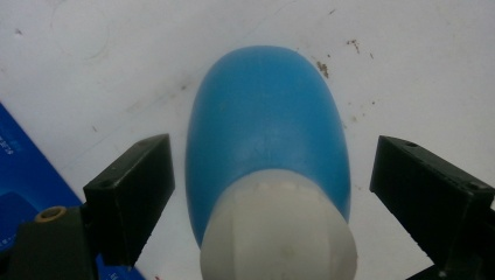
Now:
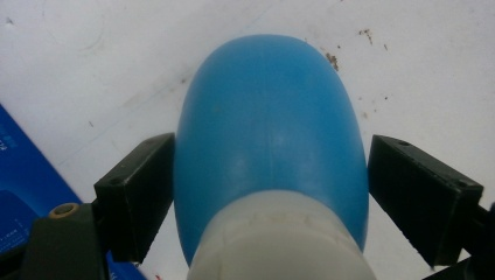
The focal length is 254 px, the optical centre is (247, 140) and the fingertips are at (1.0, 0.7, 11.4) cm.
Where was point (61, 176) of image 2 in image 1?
[64, 180]
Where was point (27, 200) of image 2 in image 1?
[32, 201]
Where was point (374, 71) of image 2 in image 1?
[361, 78]
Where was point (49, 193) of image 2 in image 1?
[53, 195]
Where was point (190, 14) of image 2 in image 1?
[190, 26]
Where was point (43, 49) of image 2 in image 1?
[50, 58]
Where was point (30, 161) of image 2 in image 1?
[35, 165]
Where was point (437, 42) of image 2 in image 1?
[418, 52]
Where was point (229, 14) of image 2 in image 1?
[226, 26]
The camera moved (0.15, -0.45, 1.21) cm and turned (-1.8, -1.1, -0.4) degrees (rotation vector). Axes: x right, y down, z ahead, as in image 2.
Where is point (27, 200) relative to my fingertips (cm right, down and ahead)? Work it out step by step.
In image 1: (32, 201)
Lens distortion: small
Without the rotation = (32, 201) rotated by (1.8, 1.1, 0.4) degrees = (41, 190)
Disparity in x = 41 - 27 = 14 px
Pixels from centre = 41 - 247 = -206 px
Depth = (focal length · move right - pixels from centre · move ahead) / disparity = (254 · 0.15 - (-206) · 1.21) / 14 = (38.1 - (-249.26)) / 14 = 287.36 / 14 = 20.5 cm
Right of the camera ≈ -18.0 cm
Down from the camera ≈ 4.9 cm
Offset = (right, down, depth) - fingertips = (-18.0, 4.9, 20.5) - (1.0, 0.7, 11.4) = (-19.0, 4.2, 9.1) cm
Would closing now pinch that exact spot? no
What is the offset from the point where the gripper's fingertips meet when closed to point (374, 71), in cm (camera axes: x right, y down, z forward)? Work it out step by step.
In image 1: (361, 78)
Lens distortion: small
Without the rotation = (361, 78) rotated by (1.8, 1.1, 0.4) degrees = (368, 70)
Disparity in x = 368 - 374 = -6 px, too small to triangulate
Depth by eye ≈ 20.8 cm
Right of the camera = (x - centre x) · depth / focal length = (374 - 247) · 20.8 / 254 = 10.4 cm
Down from the camera = (y - centre y) · depth / focal length = (71 - 140) · 20.8 / 254 = -5.7 cm
Offset = (right, down, depth) - fingertips = (10.4, -5.7, 20.8) - (1.0, 0.7, 11.4) = (9.4, -6.4, 9.4) cm
Would closing now pinch that exact spot? no
